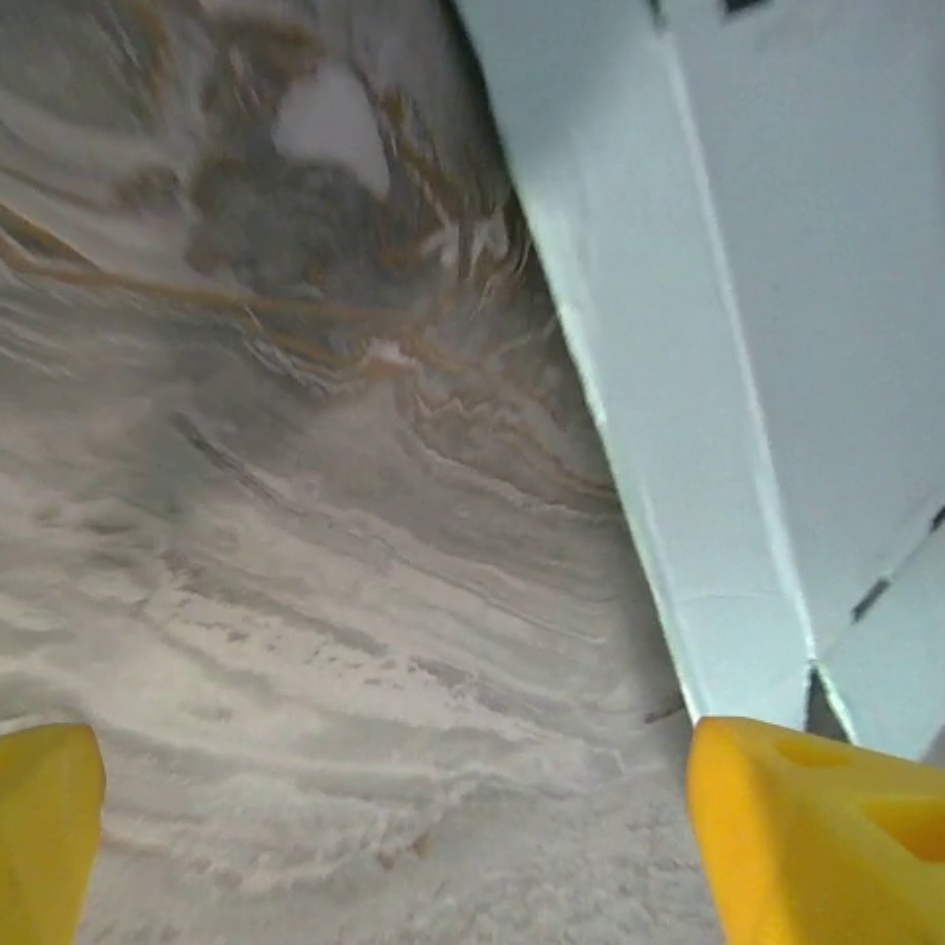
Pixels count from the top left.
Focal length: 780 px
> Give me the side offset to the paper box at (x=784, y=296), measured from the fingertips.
That's 0.086 m right.
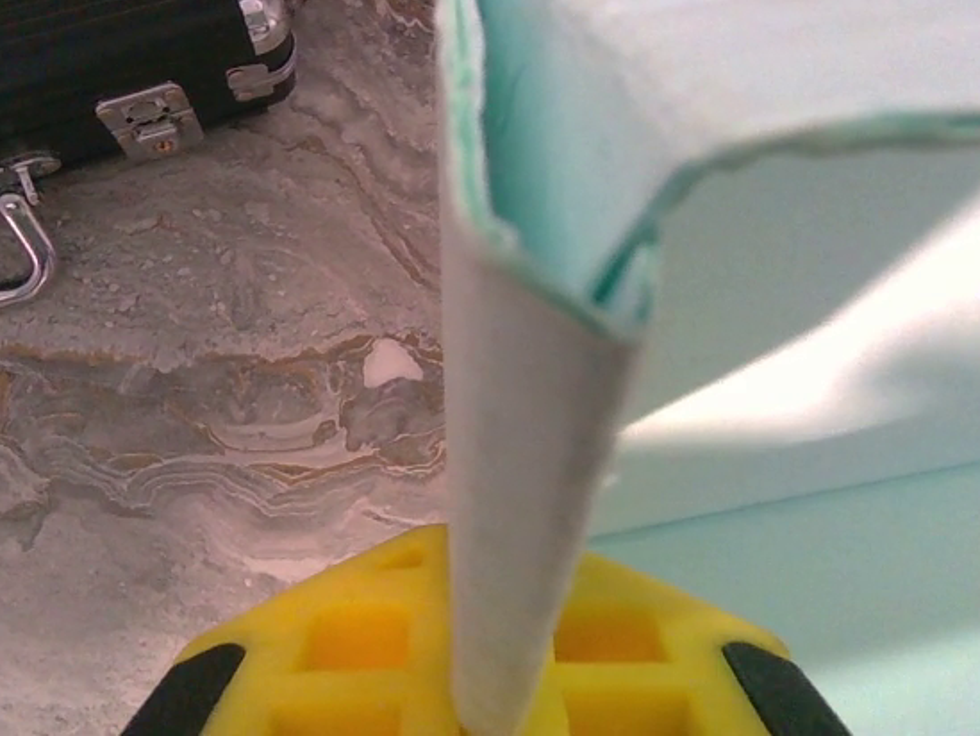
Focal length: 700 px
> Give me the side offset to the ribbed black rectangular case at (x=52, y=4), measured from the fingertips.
That's 0.124 m left.
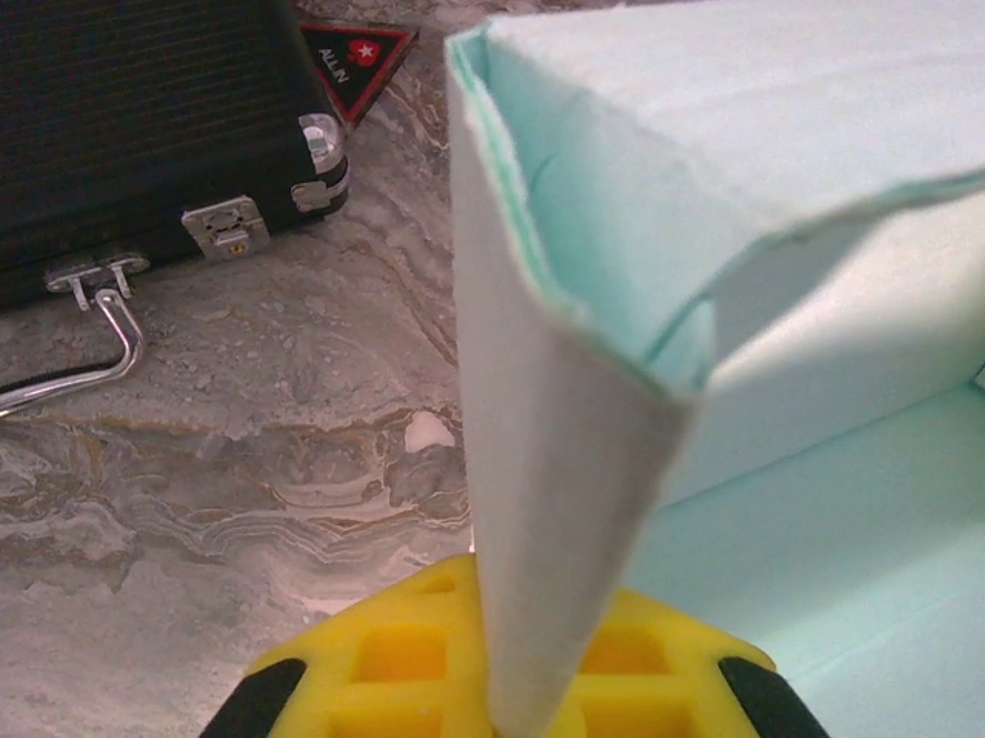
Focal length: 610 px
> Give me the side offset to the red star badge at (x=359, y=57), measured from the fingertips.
That's 0.073 m left.
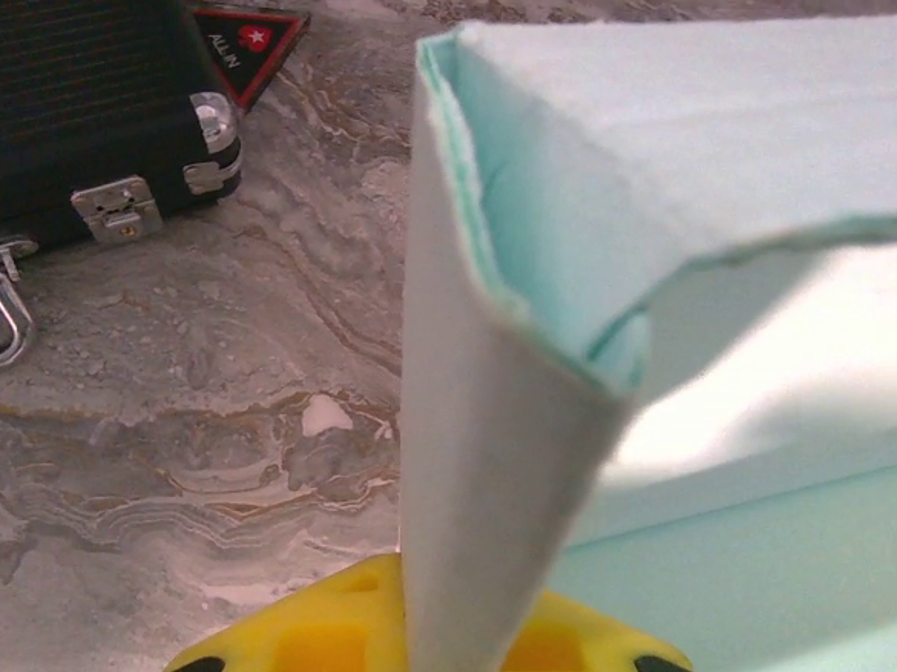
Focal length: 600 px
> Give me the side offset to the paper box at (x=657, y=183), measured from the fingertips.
That's 0.019 m right.
